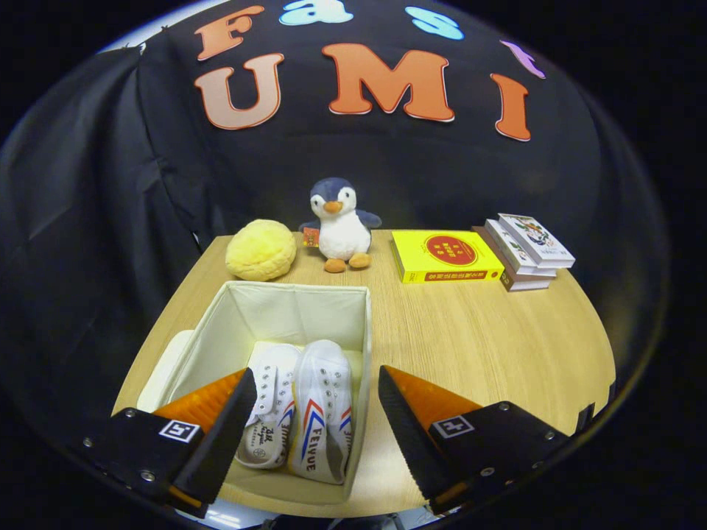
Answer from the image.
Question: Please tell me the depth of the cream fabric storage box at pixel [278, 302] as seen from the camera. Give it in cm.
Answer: It's about 31.2cm away.

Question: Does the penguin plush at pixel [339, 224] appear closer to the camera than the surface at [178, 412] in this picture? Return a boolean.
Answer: false

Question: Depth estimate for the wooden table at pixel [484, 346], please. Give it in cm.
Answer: Estimated at 38.3cm.

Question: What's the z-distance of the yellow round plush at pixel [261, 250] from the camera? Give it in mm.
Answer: About 479mm from the camera.

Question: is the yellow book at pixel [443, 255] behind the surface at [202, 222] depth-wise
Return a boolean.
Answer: false

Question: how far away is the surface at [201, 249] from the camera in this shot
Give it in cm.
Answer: It's roughly 91.4cm from the lens.

